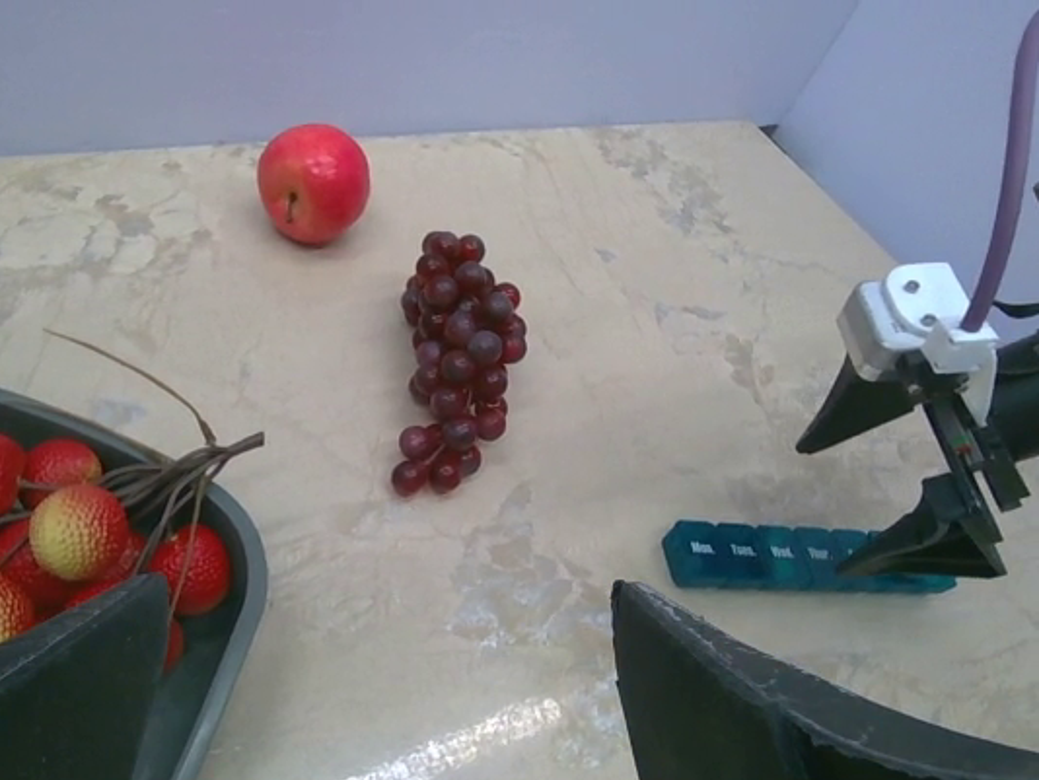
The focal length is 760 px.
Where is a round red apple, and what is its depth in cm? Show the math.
Pixel: (310, 170)
Endpoints: (314, 125), (314, 244)
Size in pixels = 244 - 125 = 119 px
Actual size ≈ 7.8 cm
Depth = focal length × actual size / size in pixels = 760 × 7.8 / 119 = 49.8 cm
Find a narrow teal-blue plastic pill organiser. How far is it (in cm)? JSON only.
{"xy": [724, 555], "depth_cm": 45.4}
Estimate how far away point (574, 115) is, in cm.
74.5
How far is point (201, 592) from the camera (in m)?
0.33
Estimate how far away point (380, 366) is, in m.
0.51
